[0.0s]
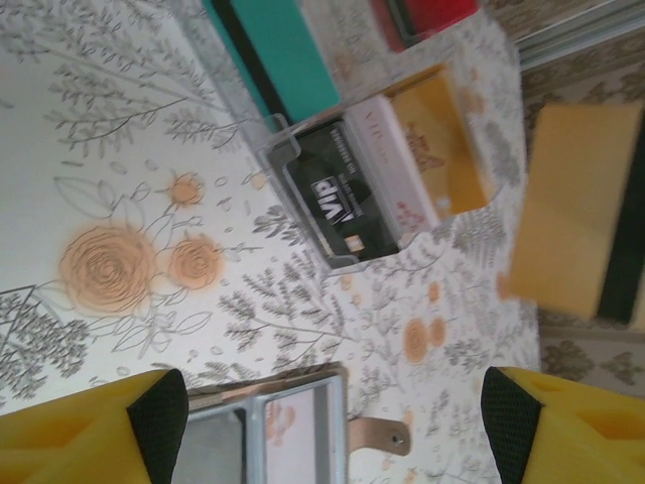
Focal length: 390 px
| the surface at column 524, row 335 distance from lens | 55.6 centimetres. |
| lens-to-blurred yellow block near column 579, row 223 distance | 16.1 centimetres. |
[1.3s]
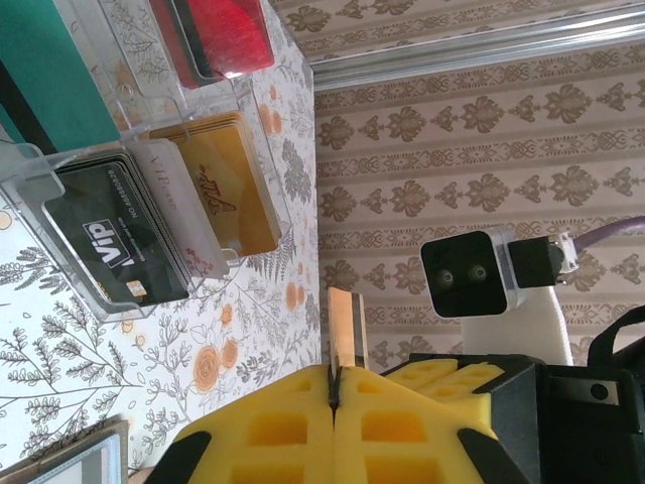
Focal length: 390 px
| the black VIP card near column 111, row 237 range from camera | 21.1 centimetres. |
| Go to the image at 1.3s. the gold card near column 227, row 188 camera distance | 23.3 centimetres. |
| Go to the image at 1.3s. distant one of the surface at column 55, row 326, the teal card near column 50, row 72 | The surface at column 55, row 326. |
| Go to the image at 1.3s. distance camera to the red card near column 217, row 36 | 21.2 centimetres. |
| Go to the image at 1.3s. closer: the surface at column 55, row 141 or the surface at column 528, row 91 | The surface at column 55, row 141. |
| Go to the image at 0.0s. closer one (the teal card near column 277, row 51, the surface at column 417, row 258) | The teal card near column 277, row 51. |
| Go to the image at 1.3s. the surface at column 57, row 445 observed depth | 21.0 centimetres. |
